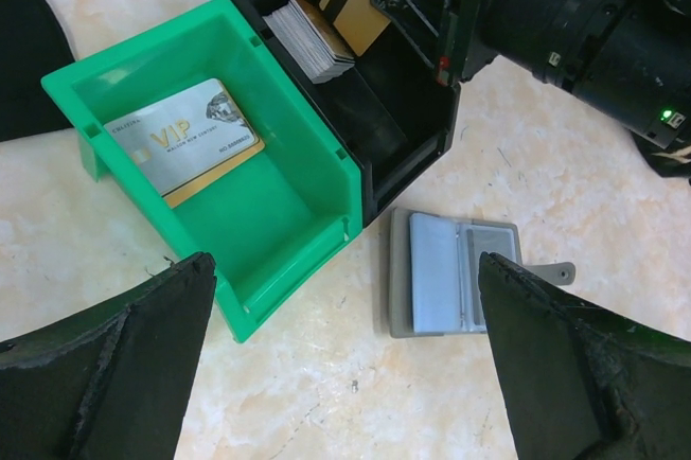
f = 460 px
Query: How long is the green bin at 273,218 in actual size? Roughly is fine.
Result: 18 cm
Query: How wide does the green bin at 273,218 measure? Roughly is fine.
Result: 12 cm
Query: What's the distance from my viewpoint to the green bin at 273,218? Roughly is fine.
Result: 34 cm
